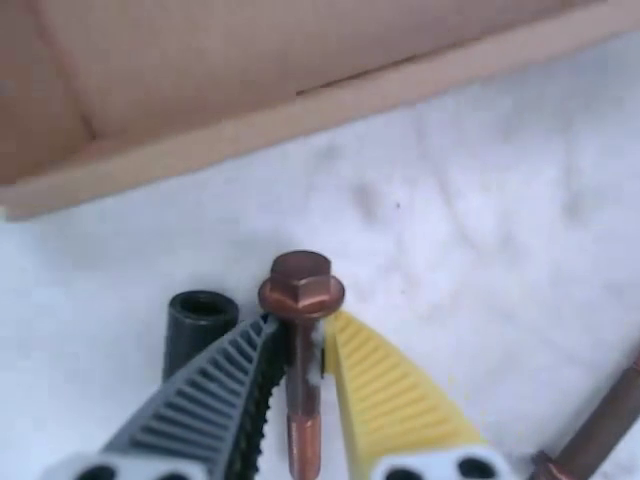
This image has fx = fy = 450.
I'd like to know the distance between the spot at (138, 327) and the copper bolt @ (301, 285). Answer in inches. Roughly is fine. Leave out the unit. 2
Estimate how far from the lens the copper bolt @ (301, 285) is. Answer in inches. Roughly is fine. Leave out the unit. 4
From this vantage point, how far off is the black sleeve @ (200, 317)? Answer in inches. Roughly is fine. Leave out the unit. 5
